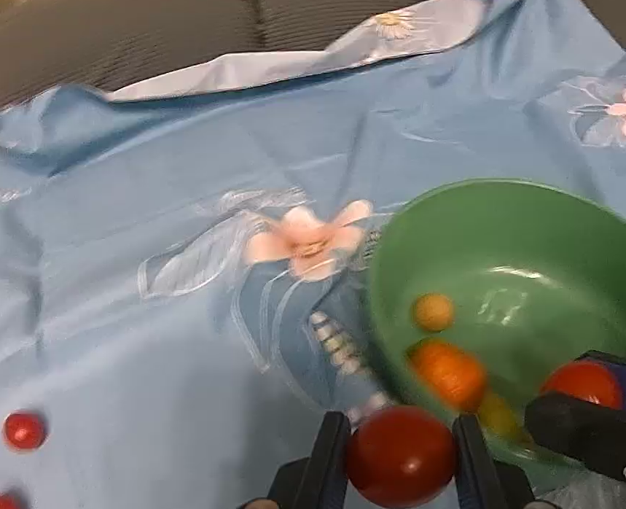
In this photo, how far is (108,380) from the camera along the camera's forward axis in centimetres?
26.5

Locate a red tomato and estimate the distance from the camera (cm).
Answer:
[402,456], 9.2 cm

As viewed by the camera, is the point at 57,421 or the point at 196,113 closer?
the point at 57,421

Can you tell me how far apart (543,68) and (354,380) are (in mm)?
611

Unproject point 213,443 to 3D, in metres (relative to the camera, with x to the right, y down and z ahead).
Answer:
(-0.060, 0.105, 0.235)

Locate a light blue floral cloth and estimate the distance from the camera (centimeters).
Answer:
(114, 247), 34.9 centimeters

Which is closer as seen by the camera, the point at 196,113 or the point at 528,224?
the point at 528,224

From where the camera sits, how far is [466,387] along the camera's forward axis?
0.626 feet

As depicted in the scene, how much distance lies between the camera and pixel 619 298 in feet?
0.86

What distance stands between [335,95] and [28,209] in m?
0.39

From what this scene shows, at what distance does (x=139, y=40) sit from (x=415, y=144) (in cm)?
35.8

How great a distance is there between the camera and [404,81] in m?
0.51

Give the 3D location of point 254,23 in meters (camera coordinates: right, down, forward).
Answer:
(-0.092, -0.313, 0.548)

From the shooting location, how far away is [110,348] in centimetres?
27.7

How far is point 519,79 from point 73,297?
641 mm

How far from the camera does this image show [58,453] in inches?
8.97

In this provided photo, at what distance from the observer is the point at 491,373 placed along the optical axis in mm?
253

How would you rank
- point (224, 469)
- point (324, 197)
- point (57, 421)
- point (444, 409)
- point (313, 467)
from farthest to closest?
1. point (324, 197)
2. point (57, 421)
3. point (224, 469)
4. point (444, 409)
5. point (313, 467)

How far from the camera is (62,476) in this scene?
21.7cm

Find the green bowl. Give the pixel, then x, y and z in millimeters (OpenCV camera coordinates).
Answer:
[533, 247], at (159, -8, 296)
